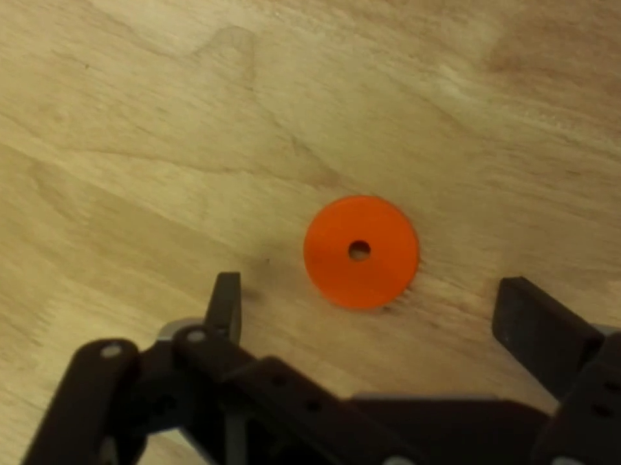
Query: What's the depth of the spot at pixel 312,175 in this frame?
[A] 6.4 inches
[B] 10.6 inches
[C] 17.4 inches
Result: A
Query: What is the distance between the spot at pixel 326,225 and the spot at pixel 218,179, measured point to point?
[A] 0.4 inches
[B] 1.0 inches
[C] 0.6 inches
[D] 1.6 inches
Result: D
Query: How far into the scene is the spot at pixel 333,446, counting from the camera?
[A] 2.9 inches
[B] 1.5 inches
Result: A
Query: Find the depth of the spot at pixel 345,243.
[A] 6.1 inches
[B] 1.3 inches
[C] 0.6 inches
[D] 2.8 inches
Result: A
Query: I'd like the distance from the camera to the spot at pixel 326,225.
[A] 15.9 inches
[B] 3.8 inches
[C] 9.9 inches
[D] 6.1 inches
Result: D
